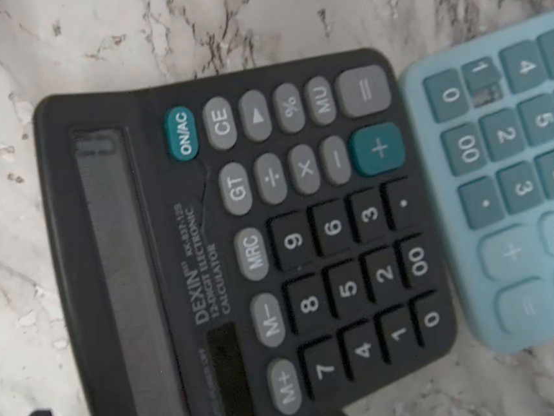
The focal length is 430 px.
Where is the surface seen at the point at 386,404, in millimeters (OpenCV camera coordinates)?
(42, 75, 197)

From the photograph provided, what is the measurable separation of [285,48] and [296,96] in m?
0.033

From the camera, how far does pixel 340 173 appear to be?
168mm

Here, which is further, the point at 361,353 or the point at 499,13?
the point at 499,13

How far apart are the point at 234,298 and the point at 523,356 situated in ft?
0.482

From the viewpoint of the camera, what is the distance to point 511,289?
20.2cm

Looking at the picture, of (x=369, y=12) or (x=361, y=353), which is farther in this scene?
(x=369, y=12)

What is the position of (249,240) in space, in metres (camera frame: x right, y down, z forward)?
(-0.010, 0.010, 0.147)

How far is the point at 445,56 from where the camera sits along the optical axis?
196 mm

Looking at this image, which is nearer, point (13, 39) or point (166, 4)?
point (13, 39)

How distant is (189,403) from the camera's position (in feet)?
0.431

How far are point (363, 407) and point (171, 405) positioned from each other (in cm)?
9.5

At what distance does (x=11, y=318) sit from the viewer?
0.455 ft

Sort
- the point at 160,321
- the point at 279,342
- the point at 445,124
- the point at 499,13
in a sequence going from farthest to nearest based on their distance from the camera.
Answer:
the point at 499,13 > the point at 445,124 > the point at 279,342 > the point at 160,321

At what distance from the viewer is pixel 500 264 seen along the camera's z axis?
200 millimetres

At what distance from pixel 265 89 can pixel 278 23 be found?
0.040m

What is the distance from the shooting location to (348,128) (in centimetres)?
17.4

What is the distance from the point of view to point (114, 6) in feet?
0.508

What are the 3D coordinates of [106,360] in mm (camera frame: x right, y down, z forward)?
(-46, 38, 109)

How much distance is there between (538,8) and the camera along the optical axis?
23.3cm

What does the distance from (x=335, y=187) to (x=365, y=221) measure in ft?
0.053

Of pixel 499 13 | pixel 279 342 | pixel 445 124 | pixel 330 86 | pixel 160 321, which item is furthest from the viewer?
pixel 499 13
